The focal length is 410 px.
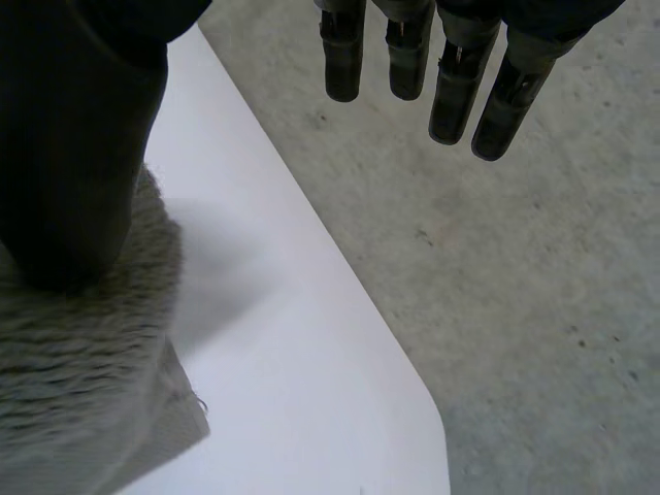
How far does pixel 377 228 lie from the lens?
0.56 metres

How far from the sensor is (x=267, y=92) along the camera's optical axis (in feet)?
1.82

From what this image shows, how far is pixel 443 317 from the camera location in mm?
562

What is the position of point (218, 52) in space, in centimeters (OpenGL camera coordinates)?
(-14.9, 26.4, -55.6)

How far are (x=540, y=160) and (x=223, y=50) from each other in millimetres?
441

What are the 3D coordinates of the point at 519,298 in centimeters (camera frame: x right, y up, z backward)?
(25.5, -7.2, -53.5)

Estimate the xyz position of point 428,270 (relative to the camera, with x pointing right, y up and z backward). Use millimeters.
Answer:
(139, -36, -554)

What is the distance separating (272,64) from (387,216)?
0.26 metres

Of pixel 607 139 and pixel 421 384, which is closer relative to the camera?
pixel 607 139

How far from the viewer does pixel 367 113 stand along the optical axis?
1.741 ft

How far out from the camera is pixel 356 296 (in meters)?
0.54

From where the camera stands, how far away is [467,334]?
560 millimetres

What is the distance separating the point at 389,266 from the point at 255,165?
0.745 feet

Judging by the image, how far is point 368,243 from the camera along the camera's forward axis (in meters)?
0.56

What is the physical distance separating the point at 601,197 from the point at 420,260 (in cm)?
23.1

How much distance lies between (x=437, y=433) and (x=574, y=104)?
439 millimetres

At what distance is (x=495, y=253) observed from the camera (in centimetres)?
53.0

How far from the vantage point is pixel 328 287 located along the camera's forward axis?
18.63 inches

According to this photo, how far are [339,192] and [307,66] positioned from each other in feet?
0.56
